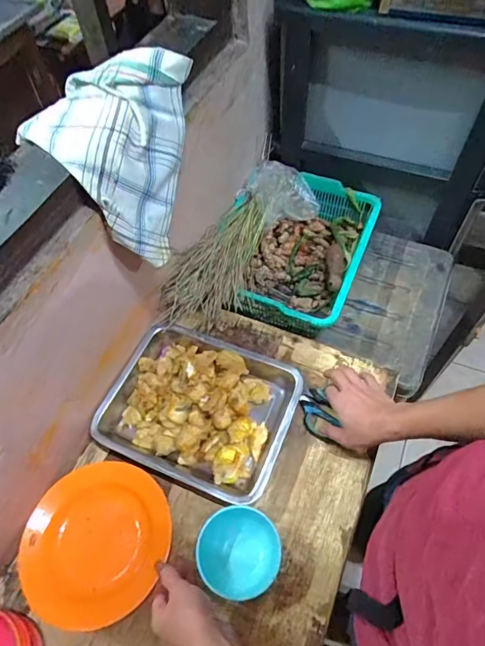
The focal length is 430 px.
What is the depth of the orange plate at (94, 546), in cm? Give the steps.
Opposite edges: (95, 462), (95, 630)
True size: about 24.4 cm
Size in the image = 630 - 462 = 168 px
Depth = focal length * true size / size in the image = 430 * 24.4 / 168 = 62.5 cm
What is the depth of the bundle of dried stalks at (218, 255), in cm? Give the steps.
Opposite edges: (264, 212), (161, 315)
True size: about 29.5 cm
Size in the image = sqrt((264 - 161)^2 + (315 - 212)^2) = 146 px
Depth = focal length * true size / size in the image = 430 * 29.5 / 146 = 86.9 cm
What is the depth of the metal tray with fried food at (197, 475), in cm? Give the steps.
Opposite edges: (115, 381), (283, 445)
True size: about 30.2 cm
Size in the image = sqrt((283 - 115)^2 + (445 - 381)^2) = 180 px
Depth = focal length * true size / size in the image = 430 * 30.2 / 180 = 72.1 cm
